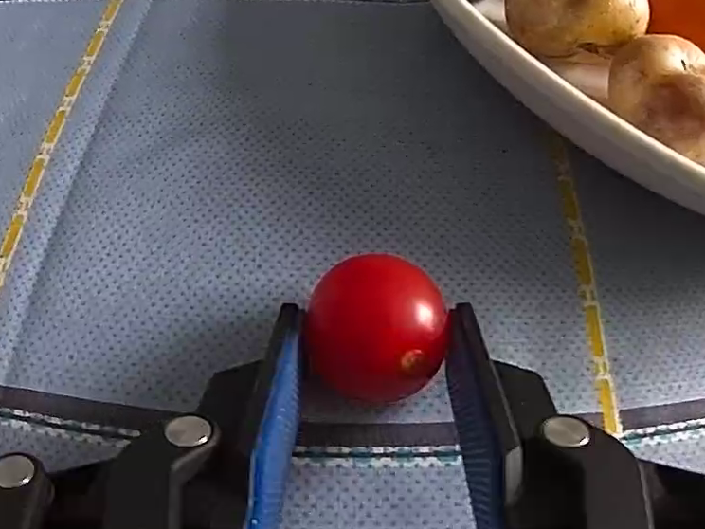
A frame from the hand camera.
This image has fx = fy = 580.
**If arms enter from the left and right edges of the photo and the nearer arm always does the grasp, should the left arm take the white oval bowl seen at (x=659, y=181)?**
no

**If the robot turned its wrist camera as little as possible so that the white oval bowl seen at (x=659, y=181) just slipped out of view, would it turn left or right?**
left

